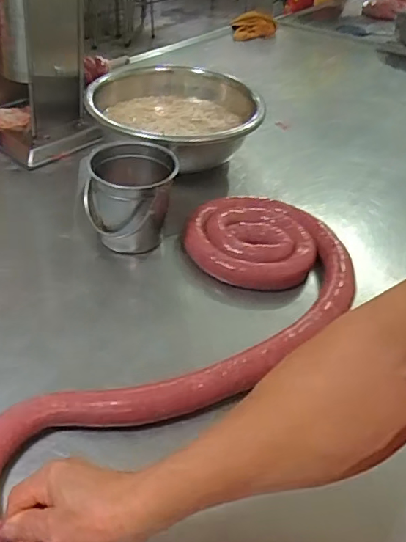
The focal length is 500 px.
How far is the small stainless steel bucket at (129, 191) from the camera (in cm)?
78.4
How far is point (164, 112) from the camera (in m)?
0.93
